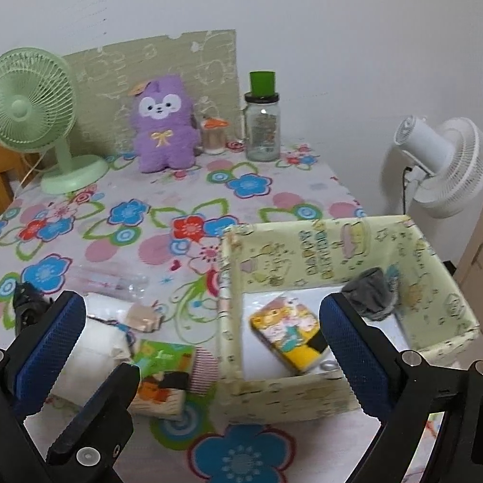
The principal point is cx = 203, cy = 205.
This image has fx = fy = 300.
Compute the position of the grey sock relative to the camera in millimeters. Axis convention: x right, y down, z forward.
(158, 76, 233)

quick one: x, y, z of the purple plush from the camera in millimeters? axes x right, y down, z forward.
(-77, -176, 584)

